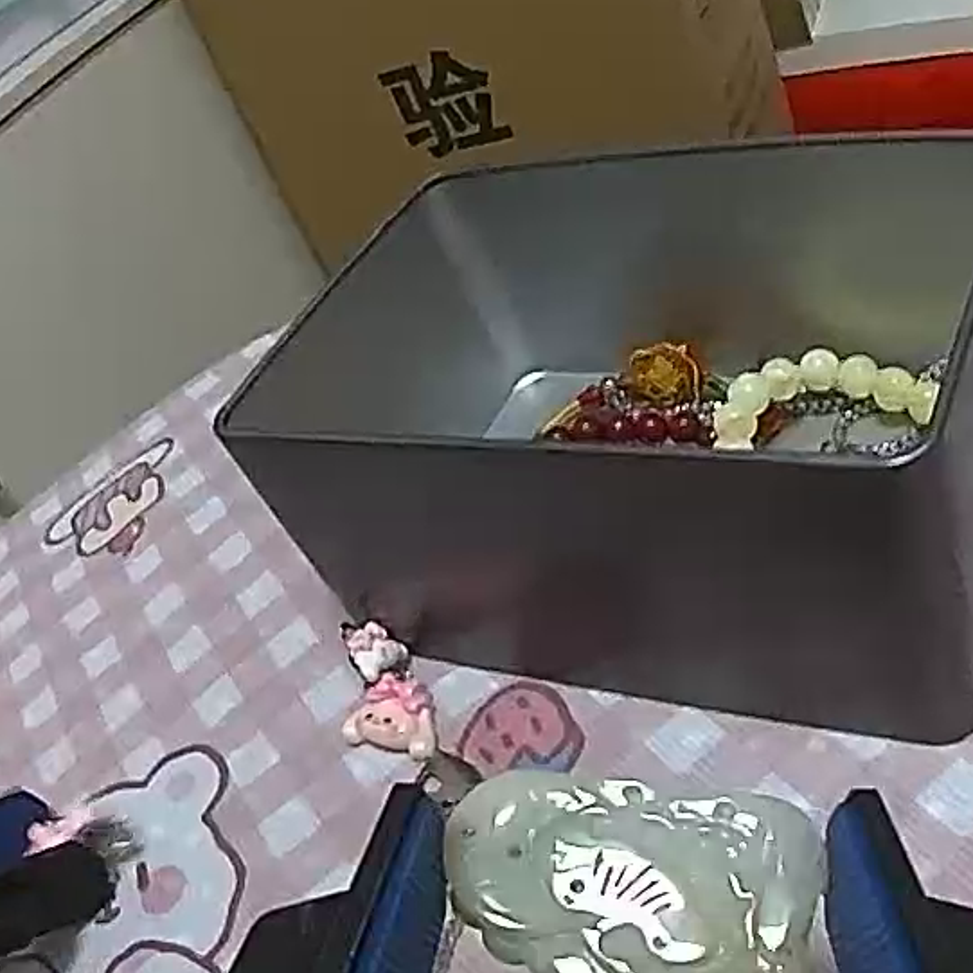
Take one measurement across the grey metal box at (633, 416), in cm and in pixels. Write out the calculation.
Actual size ≈ 11.5 cm
Edges: (590, 685), (676, 150)
Size in the image = sqrt((676 - 590)^2 + (685 - 150)^2) = 542 px
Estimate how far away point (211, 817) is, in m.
0.231
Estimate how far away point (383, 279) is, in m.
0.248
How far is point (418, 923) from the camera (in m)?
0.104
